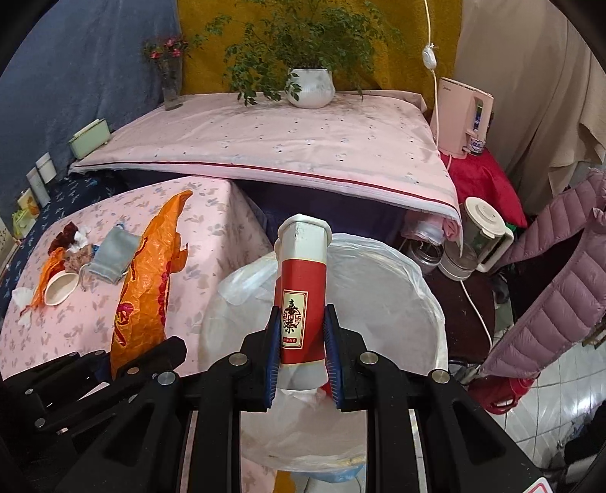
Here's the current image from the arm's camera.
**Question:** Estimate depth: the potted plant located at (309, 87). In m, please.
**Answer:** 0.60 m

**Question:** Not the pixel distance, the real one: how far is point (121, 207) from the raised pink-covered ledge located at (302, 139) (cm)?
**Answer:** 43 cm

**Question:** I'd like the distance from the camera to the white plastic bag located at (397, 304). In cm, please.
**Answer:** 28 cm

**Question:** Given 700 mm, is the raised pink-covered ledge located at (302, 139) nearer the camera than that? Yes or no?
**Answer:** yes

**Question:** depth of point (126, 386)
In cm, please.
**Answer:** 6 cm

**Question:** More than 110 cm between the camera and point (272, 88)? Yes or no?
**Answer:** no

